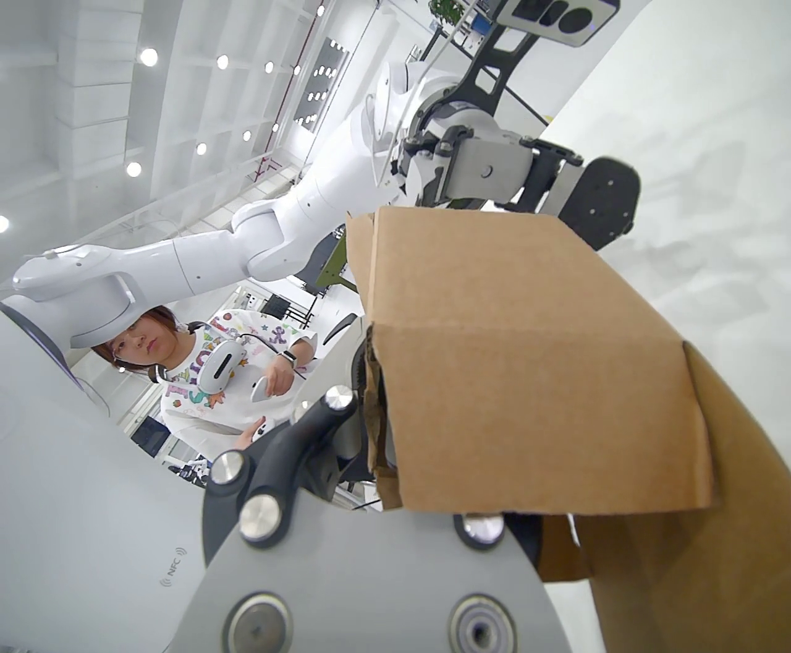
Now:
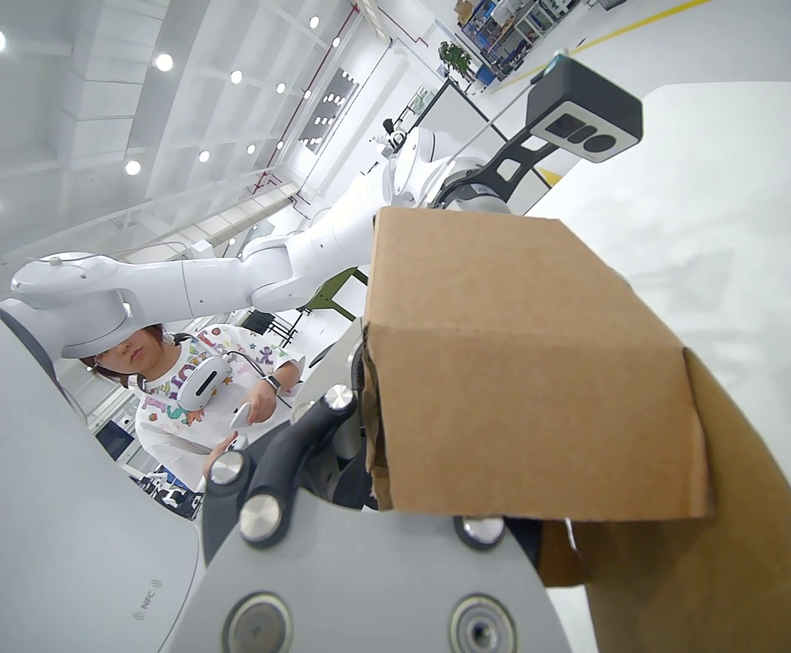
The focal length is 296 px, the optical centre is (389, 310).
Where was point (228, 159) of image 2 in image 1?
[225, 148]
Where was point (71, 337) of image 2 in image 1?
[76, 326]
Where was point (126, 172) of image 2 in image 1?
[128, 174]
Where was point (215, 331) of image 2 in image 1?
[226, 316]
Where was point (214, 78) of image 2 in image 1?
[200, 66]
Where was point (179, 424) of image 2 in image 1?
[202, 408]
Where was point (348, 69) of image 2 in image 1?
[336, 38]
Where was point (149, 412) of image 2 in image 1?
[173, 399]
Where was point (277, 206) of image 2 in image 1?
[279, 191]
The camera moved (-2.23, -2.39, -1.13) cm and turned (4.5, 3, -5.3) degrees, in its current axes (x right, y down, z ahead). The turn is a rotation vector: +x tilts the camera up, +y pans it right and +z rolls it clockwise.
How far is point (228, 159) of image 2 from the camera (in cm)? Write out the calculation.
Match in image 1: (225, 148)
Lens distortion: small
Corrected for the turn = (225, 148) rotated by (-4.5, -3, 5.3) degrees = (226, 158)
Parallax in x = 226 - 228 = -2 px, too small to triangulate
Depth by eye ≈ 548.6 cm
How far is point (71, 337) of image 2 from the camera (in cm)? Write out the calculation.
Match in image 1: (76, 326)
Lens distortion: too large to triangulate
Depth by eye ≈ 34.8 cm
